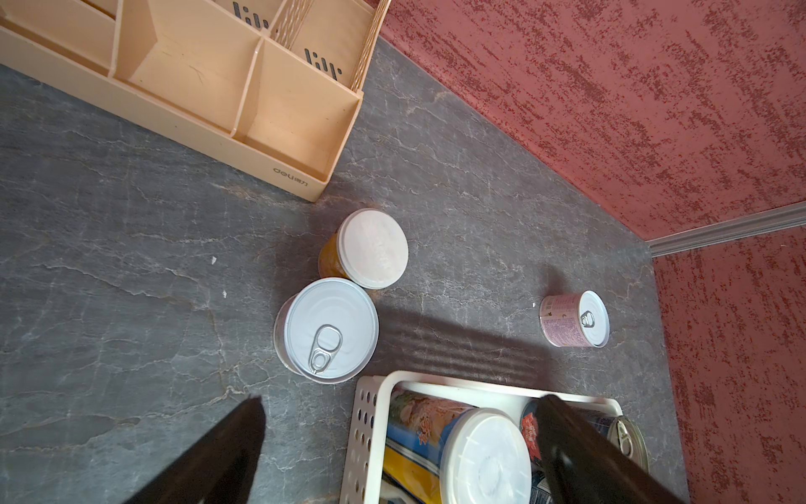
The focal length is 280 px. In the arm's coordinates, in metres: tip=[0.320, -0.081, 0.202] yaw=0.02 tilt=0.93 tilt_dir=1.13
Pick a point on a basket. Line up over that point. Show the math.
Basket: pixel (376, 413)
Spot straight below the gripper: (306, 380)
Offset right in the picture ≈ 0.046 m
Offset up in the picture ≈ -0.021 m
Picture right, in the arm's axes = (cos(yaw), sin(yaw)) = (cos(0.02), sin(0.02)) = (1.000, 0.020)
Picture up, in the arm's axes = (-sin(yaw), cos(yaw)) = (-0.020, 1.000)
Move = offset right × picture right + offset up × picture up = 0.046 × (1.000, 0.020) + (-0.021) × (-0.020, 1.000) = (0.046, -0.020) m
Target = tip + move = (0.320, -0.081) + (0.046, -0.020) = (0.366, -0.101) m
Distance to move = √(0.046² + (-0.020)²) = 0.050 m
Lined up already (within 0.02 m)? 0.050 ≥ 0.02, so no
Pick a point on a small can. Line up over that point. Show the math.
Small can: pixel (575, 321)
Spot straight below the gripper: (306, 380)
Offset right in the picture ≈ 0.364 m
Offset up in the picture ≈ 0.056 m
Picture right, in the arm's axes = (cos(yaw), sin(yaw)) = (cos(0.02), sin(0.02)) = (1.000, 0.020)
Picture up, in the arm's axes = (-sin(yaw), cos(yaw)) = (-0.020, 1.000)
Move = offset right × picture right + offset up × picture up = 0.364 × (1.000, 0.020) + 0.056 × (-0.020, 1.000) = (0.363, 0.063) m
Target = tip + move = (0.320, -0.081) + (0.363, 0.063) = (0.683, -0.018) m
Distance to move = √(0.363² + 0.063²) = 0.368 m
Lined up already (within 0.02 m)? 0.368 ≥ 0.02, so no
